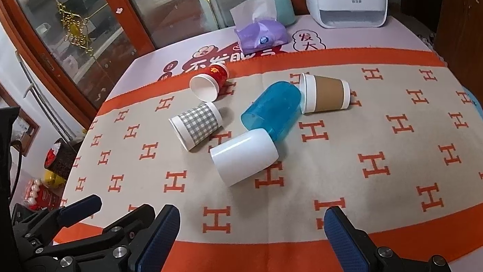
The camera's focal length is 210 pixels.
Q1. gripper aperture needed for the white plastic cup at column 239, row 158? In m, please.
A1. Maybe 0.063 meters.

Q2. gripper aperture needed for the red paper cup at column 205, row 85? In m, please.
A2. Maybe 0.097 meters.

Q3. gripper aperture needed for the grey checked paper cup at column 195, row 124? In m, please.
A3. Maybe 0.062 meters.

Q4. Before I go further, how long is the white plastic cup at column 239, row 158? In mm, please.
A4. Around 93 millimeters long.

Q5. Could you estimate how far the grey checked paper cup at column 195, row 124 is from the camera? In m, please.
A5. The depth is 0.369 meters.

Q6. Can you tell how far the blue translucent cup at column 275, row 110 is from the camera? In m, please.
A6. The depth is 0.341 meters.

